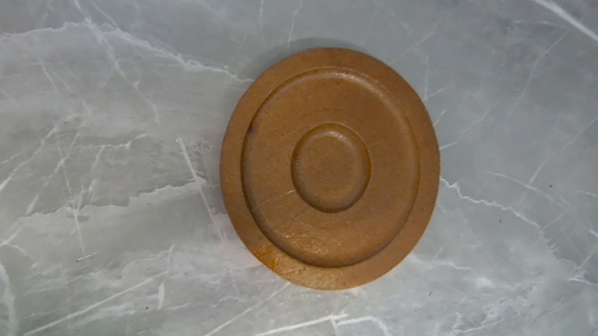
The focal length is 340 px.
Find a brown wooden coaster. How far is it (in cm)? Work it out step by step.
Position in the image: (329, 168)
Opposite edges: (220, 168), (439, 168)
Size in the image = 439 - 220 = 219 px
True size ≈ 10.9 cm
Depth = focal length * true size / size in the image = 340 * 10.9 / 219 = 16.9 cm
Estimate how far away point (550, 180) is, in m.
0.191
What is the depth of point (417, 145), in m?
0.168
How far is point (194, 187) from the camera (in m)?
0.164
